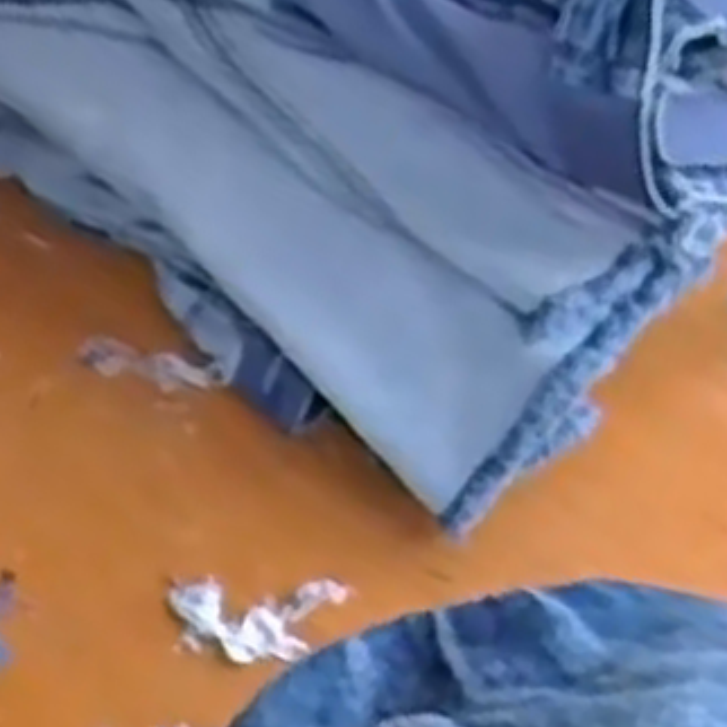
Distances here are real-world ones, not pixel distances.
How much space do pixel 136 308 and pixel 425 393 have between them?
19.7 centimetres

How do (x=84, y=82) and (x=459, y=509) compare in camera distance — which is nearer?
(x=459, y=509)

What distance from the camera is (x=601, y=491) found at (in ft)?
2.688

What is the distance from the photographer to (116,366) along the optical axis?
2.967 feet

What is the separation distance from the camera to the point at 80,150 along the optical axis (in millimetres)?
897

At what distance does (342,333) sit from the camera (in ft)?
2.756

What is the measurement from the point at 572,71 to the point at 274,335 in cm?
19.9

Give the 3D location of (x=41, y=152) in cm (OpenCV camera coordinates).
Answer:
(-17.7, -11.6, 94.9)

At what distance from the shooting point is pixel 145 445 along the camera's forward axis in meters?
0.864

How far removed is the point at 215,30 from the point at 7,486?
24.8 cm

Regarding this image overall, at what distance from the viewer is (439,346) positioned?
81.8 cm

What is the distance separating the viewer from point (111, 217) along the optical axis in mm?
941

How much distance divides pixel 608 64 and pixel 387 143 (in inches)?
5.09

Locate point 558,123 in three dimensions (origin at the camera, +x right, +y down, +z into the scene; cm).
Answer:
(8.6, -10.6, 78.0)

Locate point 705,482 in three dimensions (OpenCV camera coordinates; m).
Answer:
(0.163, 0.057, 0.831)

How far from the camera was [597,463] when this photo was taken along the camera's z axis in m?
0.831

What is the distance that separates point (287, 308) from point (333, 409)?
0.179 ft

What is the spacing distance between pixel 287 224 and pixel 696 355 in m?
0.223

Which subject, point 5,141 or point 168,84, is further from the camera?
point 5,141

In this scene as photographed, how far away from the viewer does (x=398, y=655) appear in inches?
15.74

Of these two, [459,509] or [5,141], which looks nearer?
[459,509]
